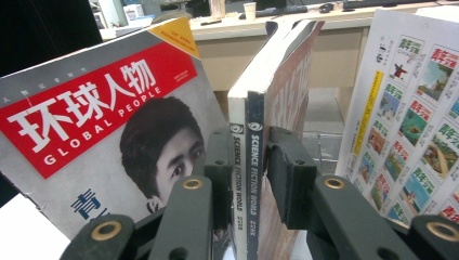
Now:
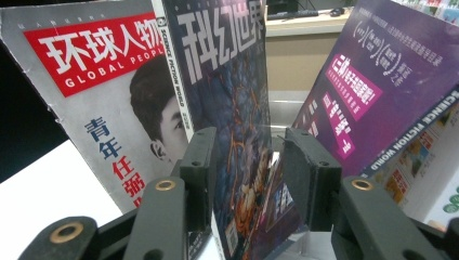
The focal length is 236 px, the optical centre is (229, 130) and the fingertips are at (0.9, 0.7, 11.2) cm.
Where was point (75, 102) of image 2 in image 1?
[58, 181]
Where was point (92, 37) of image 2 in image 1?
[73, 98]
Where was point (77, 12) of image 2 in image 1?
[53, 72]
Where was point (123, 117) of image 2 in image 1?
[115, 182]
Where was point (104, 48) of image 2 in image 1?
[88, 107]
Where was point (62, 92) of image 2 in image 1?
[41, 174]
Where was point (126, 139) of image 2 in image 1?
[119, 206]
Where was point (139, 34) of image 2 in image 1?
[126, 80]
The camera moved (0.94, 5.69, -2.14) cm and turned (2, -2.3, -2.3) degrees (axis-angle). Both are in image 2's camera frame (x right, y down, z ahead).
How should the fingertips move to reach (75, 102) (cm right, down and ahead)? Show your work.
Match in image 1: (58, 181)
Lens distortion: small
Corrected for the turn = (58, 181) rotated by (-2, 2.3, 2.3) degrees = (69, 182)
Parallax in y = 182 - 102 = 80 px
Pixels from centre = 182 - 130 = 52 px
Depth = (focal length * move down - pixels from centre * move ahead) / parallax = (236 * 5.69 - 52 * (-2.14)) / 80 = (1342.84 - (-111.28)) / 80 = 1454.12 / 80 = 18.2 cm
Right of the camera = (x - centre x) * depth / focal length = (75 - 229) * 18.2 / 236 = -11.9 cm
Down from the camera = (y - centre y) * depth / focal length = (102 - 130) * 18.2 / 236 = -2.2 cm
From the fingertips = (right, down, depth) - fingertips = (-11.9, -2.2, 18.2) - (0.9, 0.7, 11.2) = (-12.8, -2.9, 7.0) cm
If I closed now, would that point be between the fingertips? no
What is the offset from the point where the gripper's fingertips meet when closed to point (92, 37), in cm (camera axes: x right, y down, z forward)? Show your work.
Match in image 1: (73, 98)
Lens distortion: small
Corrected for the turn = (73, 98) rotated by (-2, 2.3, 2.3) degrees = (88, 101)
Parallax in y = 101 - 37 = 64 px
Pixels from centre = 101 - 130 = -29 px
Depth = (focal length * move down - pixels from centre * move ahead) / parallax = (236 * 5.69 - (-29) * (-2.14)) / 64 = (1342.84 - 62.06) / 64 = 1280.78 / 64 = 20.0 cm
Right of the camera = (x - centre x) * depth / focal length = (92 - 229) * 20.0 / 236 = -11.6 cm
Down from the camera = (y - centre y) * depth / focal length = (37 - 130) * 20.0 / 236 = -7.9 cm
From the fingertips = (right, down, depth) - fingertips = (-11.6, -7.9, 20.0) - (0.9, 0.7, 11.2) = (-12.5, -8.6, 8.8) cm
If I closed now, would that point be between the fingertips? no
